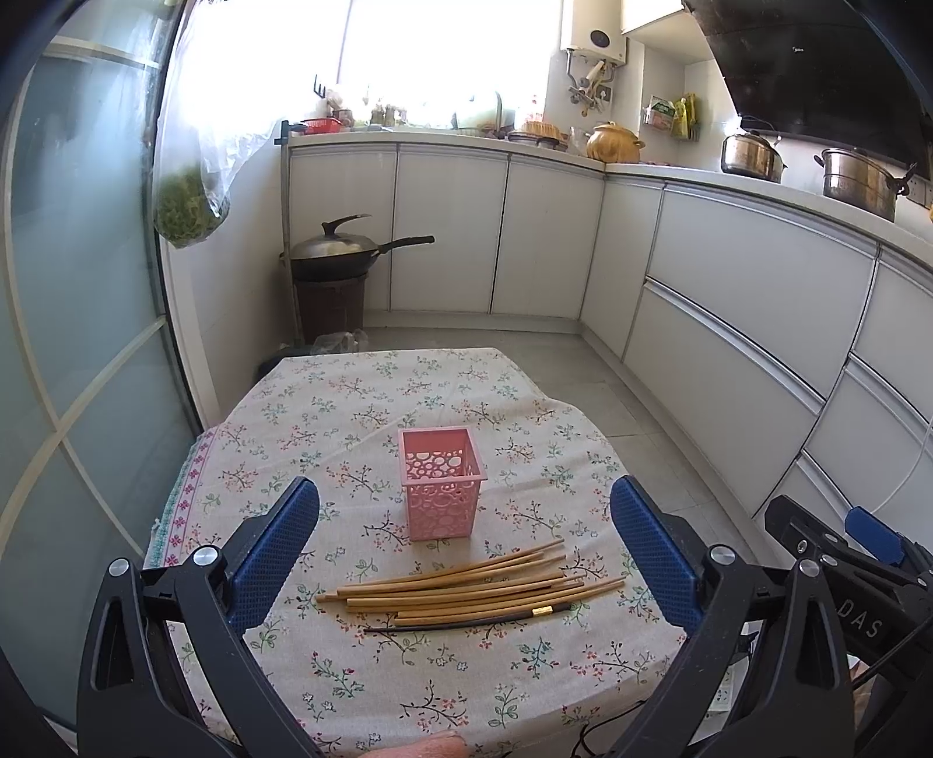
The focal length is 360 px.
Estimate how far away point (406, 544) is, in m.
0.357
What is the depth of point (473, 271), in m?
1.370
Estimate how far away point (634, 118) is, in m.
1.297
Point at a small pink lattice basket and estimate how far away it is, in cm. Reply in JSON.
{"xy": [442, 464], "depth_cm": 39.5}
